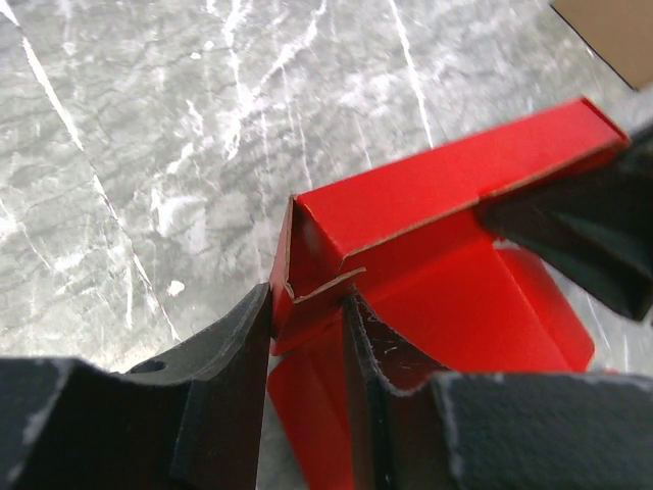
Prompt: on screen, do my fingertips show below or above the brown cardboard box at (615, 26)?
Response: below

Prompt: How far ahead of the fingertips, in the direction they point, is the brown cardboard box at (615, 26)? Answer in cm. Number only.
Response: 21.5

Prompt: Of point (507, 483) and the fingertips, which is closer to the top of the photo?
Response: the fingertips

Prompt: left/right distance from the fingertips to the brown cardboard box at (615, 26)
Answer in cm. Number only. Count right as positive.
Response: 20.5

